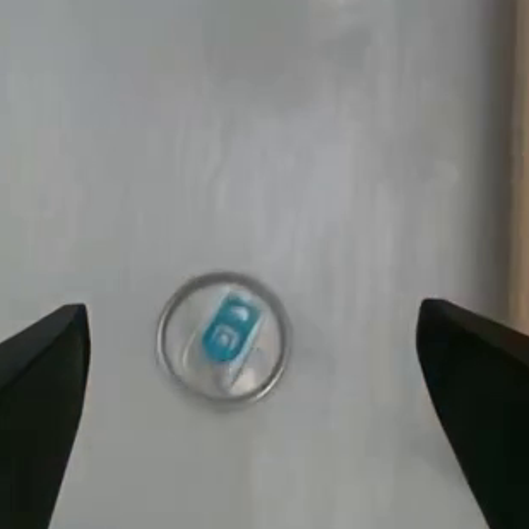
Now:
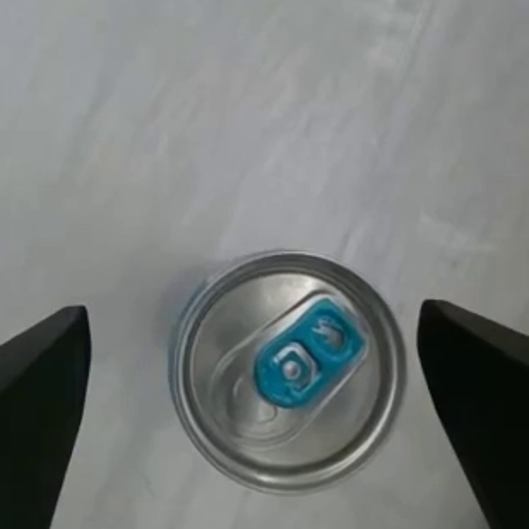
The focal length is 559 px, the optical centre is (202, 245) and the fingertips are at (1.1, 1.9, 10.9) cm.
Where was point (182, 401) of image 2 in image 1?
[166, 374]
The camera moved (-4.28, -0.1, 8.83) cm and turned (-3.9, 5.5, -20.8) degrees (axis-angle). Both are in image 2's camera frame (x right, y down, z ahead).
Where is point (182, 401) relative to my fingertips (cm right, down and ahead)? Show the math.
In image 1: (166, 374)
Lens distortion: small
Corrected for the turn = (166, 374) rotated by (3.9, -5.5, 20.8) degrees = (77, 306)
Parallax in x = 77 - 182 = -105 px
Pixels from centre = 77 - 202 = -125 px
Depth = (focal length · move right - pixels from centre · move ahead) / parallax = (559 · (-4.28) - (-125) · 8.83) / (-105) = (-2392.52 - (-1103.75)) / (-105) = -1288.77 / (-105) = 12.3 cm
Right of the camera = (x - centre x) · depth / focal length = (182 - 202) · 12.3 / 559 = -0.4 cm
Down from the camera = (y - centre y) · depth / focal length = (401 - 245) · 12.3 / 559 = 3.4 cm
From the fingertips = (right, down, depth) - fingertips = (-0.4, 3.4, 12.3) - (1.1, 1.9, 10.9) = (-1.5, 1.5, 1.4) cm
If I closed now, would that point be between the fingertips? no
